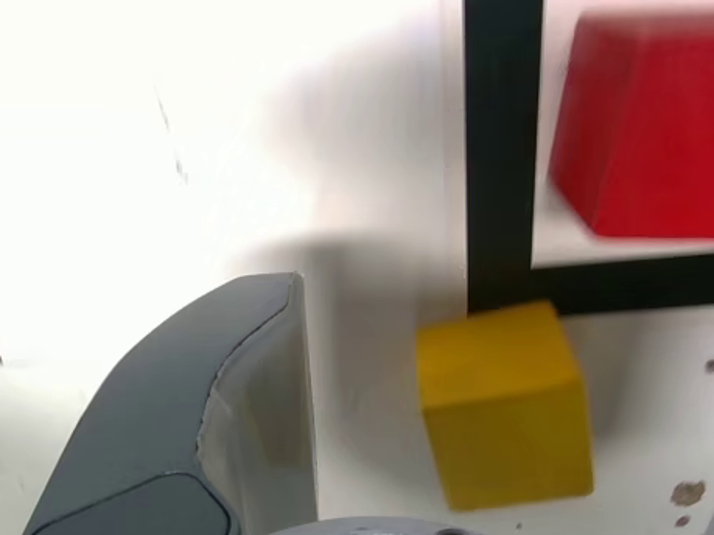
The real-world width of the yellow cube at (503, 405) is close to 40 millimetres.
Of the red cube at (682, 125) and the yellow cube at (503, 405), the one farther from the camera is the yellow cube.
